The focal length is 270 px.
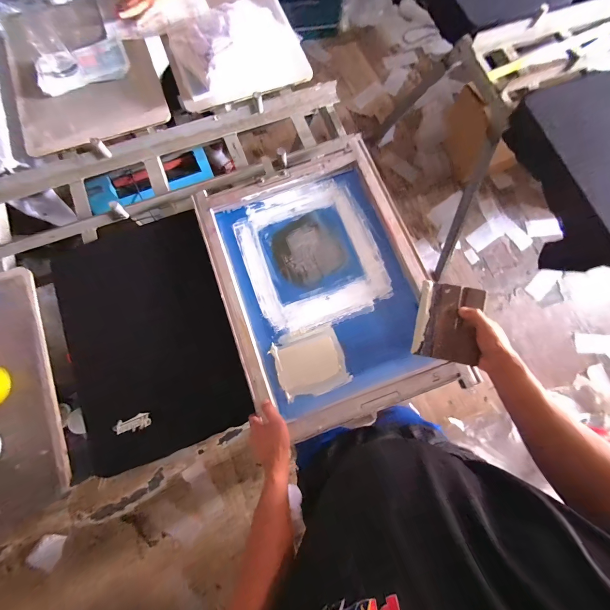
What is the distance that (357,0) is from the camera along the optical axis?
1.880 m

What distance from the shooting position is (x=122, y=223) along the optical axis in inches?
31.04

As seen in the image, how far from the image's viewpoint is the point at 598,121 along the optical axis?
2.649ft

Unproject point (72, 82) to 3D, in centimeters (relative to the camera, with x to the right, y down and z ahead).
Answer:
(-66.9, -64.1, 77.6)

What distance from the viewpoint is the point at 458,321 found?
20.32 inches

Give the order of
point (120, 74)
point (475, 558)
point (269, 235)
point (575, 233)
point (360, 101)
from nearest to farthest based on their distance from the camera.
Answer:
point (475, 558)
point (269, 235)
point (120, 74)
point (575, 233)
point (360, 101)

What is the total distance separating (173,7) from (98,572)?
2.251 m

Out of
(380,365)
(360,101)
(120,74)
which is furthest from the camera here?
(360,101)

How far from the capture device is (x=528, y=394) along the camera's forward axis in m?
0.433

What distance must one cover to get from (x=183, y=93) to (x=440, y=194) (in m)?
1.431

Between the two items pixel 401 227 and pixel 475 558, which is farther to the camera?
pixel 401 227

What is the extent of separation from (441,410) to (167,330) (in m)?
1.343

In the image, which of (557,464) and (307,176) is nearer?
(557,464)

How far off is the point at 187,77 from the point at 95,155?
36.1cm

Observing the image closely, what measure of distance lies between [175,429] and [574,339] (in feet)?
6.762

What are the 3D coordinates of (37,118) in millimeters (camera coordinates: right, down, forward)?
(-759, -528, 764)

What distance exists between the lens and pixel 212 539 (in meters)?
1.307

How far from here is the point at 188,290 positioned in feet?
3.039

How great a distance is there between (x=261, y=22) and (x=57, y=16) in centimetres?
68.6

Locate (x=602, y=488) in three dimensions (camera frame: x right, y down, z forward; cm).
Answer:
(37.3, 23.0, 33.8)

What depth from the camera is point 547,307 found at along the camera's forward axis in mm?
1585

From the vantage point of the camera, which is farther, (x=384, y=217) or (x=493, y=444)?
(x=493, y=444)

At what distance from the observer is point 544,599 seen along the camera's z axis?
0.580 feet
